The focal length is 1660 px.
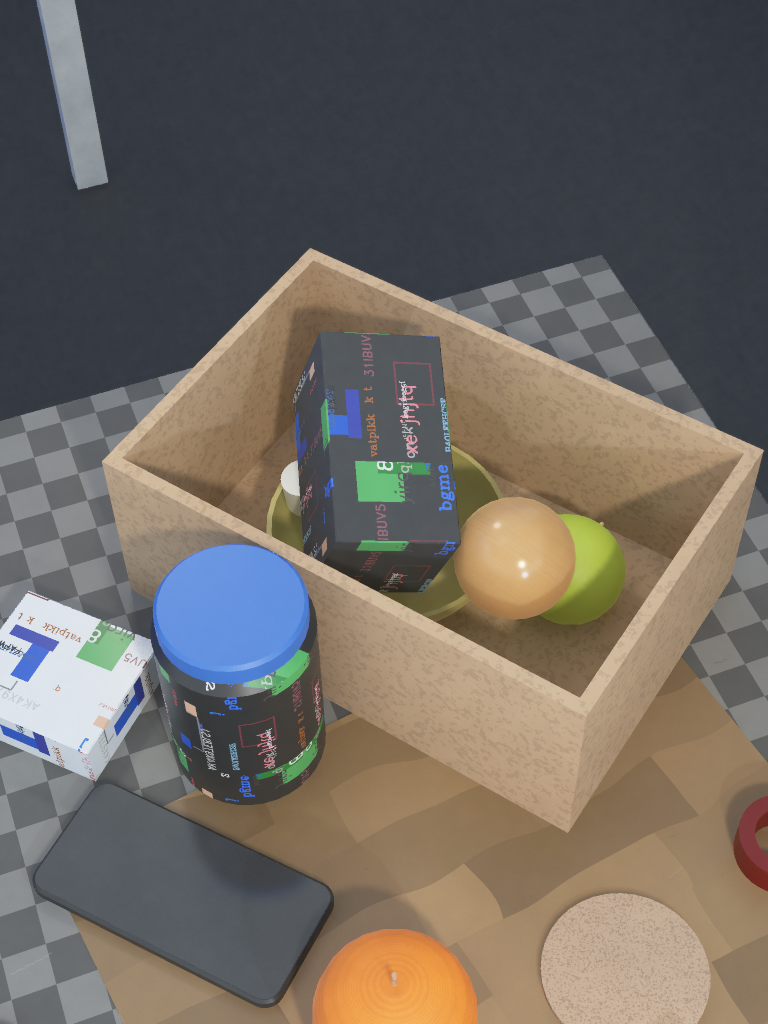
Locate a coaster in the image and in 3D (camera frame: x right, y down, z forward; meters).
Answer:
(624,964), at (0.122, 0.230, 0.846)

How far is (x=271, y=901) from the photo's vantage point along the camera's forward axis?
865mm

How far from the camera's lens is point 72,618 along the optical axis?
95.1 cm

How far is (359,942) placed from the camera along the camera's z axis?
795mm

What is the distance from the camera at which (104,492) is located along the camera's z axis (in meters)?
1.048

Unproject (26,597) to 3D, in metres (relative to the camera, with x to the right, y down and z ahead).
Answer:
(-0.207, 0.049, 0.960)

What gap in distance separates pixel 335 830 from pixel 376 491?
0.185 meters

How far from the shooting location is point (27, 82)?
2.325 meters

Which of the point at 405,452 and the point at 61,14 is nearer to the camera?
the point at 405,452

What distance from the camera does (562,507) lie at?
103.1 cm

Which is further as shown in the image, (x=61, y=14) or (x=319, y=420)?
(x=61, y=14)

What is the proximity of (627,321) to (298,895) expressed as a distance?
475 millimetres

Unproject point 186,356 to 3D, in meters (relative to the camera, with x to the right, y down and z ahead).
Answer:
(-0.237, -0.187, 1.995)

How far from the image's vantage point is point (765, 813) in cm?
88.2

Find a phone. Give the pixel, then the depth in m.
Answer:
(185, 894), 0.868 m

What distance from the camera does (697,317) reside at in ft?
6.641

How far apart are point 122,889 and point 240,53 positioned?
1.715 m

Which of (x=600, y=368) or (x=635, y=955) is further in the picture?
(x=600, y=368)

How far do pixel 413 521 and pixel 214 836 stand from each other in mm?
199
